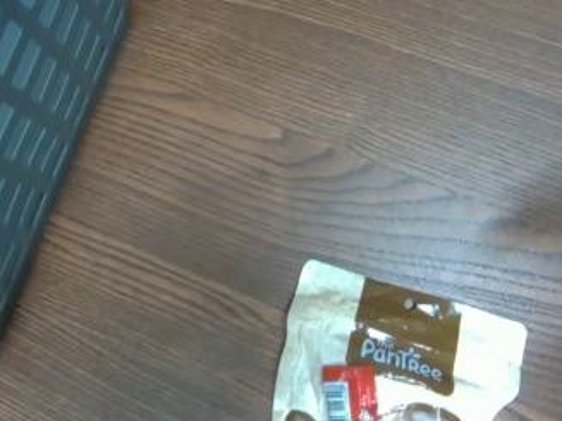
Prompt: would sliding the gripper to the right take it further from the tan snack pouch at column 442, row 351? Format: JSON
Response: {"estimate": false}

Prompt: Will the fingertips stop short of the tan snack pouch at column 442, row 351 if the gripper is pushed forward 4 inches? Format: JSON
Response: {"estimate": true}

